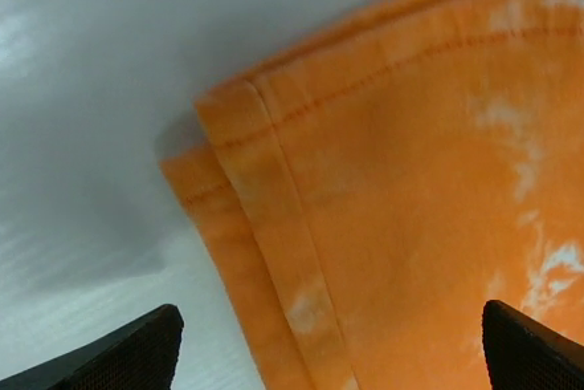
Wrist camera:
If this image were projected onto a see-through screen, is the orange fabric seen at x=435, y=159 on the right or left for viewers behind the screen? Format: JSON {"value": "left"}
Is the pixel column number of the orange fabric seen at x=435, y=159 lower than that of the image's centre column? Format: JSON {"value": "no"}
